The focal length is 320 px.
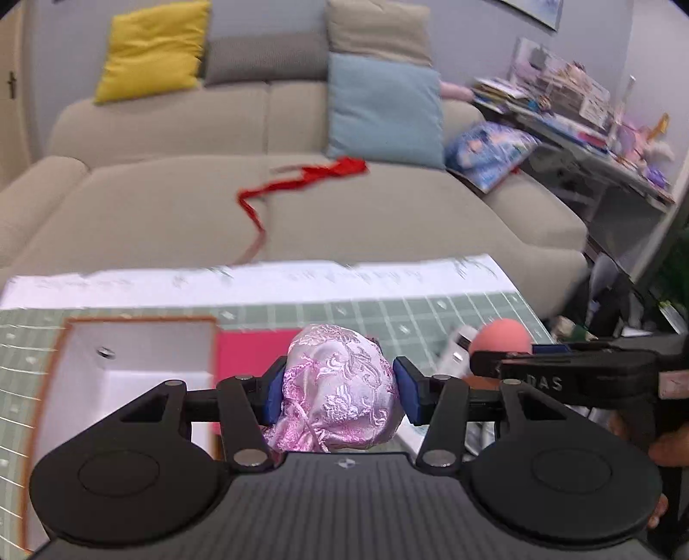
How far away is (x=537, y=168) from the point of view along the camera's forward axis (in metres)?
1.235

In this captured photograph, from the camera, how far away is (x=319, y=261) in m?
0.636

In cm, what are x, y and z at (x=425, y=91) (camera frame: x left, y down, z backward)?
(-29.5, -73.0, -101.3)

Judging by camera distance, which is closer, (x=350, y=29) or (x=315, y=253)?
(x=315, y=253)

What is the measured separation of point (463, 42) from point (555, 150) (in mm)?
654

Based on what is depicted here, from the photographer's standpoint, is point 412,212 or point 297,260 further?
point 412,212

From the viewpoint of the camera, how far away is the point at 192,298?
504mm

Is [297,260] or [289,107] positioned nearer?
[297,260]

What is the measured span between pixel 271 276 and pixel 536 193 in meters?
0.945

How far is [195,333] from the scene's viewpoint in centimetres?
34.6

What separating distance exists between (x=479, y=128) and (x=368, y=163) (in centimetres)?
51.6

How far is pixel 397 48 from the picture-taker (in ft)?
3.350

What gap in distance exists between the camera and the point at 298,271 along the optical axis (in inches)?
23.28

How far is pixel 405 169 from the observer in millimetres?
1032

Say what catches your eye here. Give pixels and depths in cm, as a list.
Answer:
- pink brocade pouch [338, 387]: 11.6 cm
- ball [499, 338]: 20.7 cm
- open white box [129, 357]: 35.5 cm

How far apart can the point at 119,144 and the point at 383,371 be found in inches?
50.83

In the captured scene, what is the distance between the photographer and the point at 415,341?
1.657 ft

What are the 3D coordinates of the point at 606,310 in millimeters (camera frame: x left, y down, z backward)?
(-827, 71, -772)
